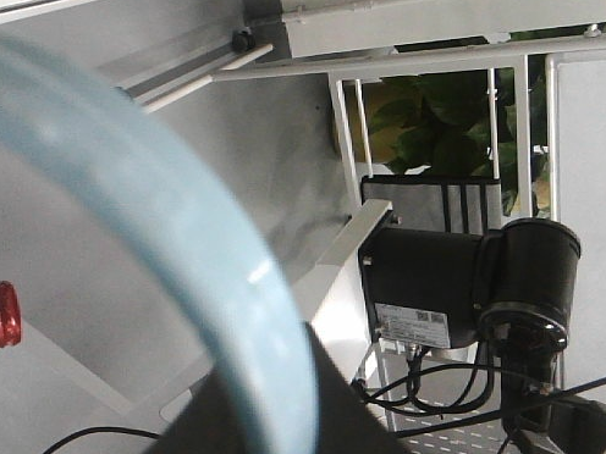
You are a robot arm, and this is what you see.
Of the spot at (28,236) and the spot at (205,387), the one farther from the camera is the spot at (28,236).
Along the camera's viewing axis, the spot at (314,11) is 1.46 meters out.
Comparing the spot at (516,302) with the spot at (161,26), the object at greater depth is the spot at (161,26).
The spot at (288,389) lies at roughly 0.07 meters from the camera.
Going straight from the spot at (87,95) to the spot at (161,26) covers 1.37 meters.
